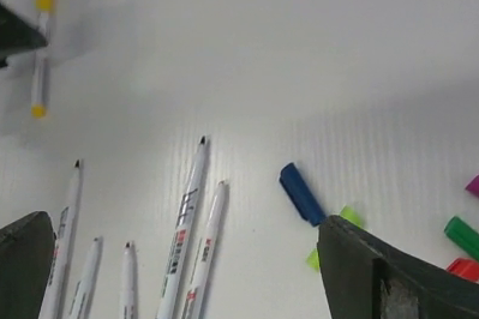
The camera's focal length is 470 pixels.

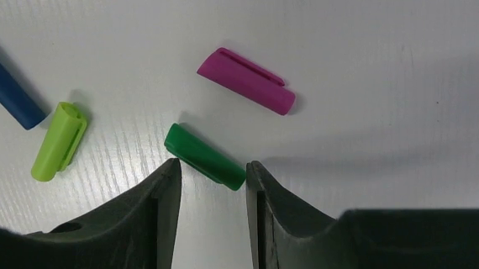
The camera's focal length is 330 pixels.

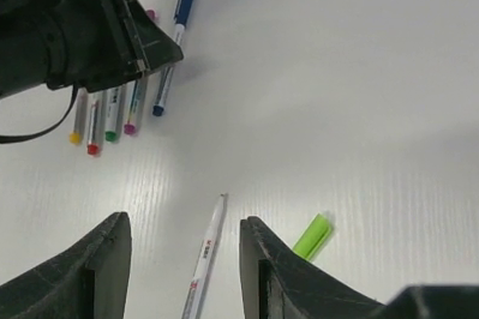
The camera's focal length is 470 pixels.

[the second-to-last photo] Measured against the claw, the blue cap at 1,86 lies left.
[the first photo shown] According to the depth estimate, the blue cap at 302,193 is 29.1cm from the camera.
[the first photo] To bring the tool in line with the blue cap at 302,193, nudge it right.
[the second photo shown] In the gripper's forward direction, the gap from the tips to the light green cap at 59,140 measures 0.9cm.
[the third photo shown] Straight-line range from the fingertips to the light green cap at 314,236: 21.8cm.
